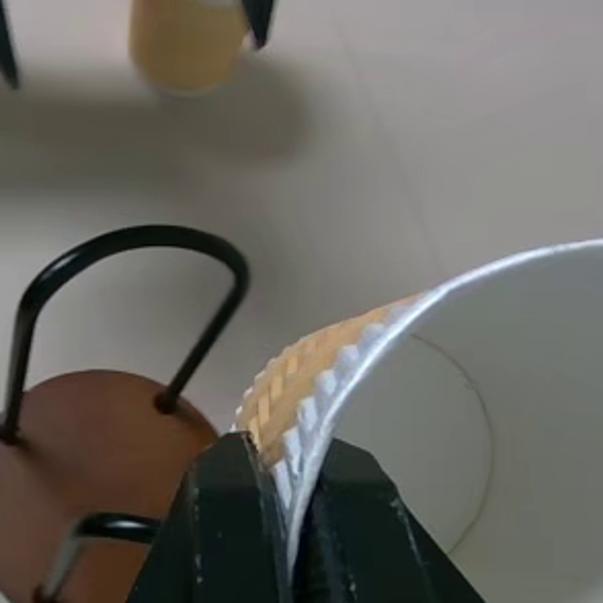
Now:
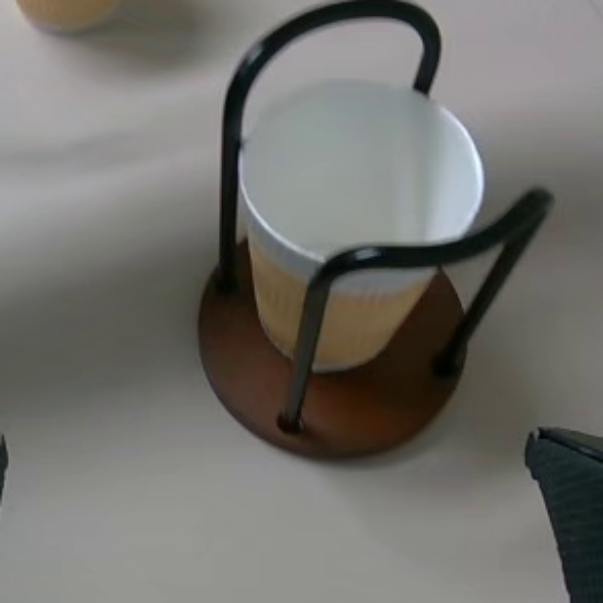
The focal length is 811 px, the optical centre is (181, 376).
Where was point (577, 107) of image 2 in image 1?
[375, 261]
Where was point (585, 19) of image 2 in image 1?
[395, 179]
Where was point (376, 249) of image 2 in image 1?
moved
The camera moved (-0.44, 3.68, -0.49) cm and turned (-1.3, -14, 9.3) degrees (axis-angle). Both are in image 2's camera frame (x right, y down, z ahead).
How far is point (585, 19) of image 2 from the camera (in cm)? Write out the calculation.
Same point in image 1: (395, 179)
Lens distortion: too large to triangulate
Depth by eye: about 39.4 cm
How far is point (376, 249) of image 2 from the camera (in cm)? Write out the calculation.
Same point in image 1: it moved, so can't triangulate
Depth by eye: about 22.0 cm
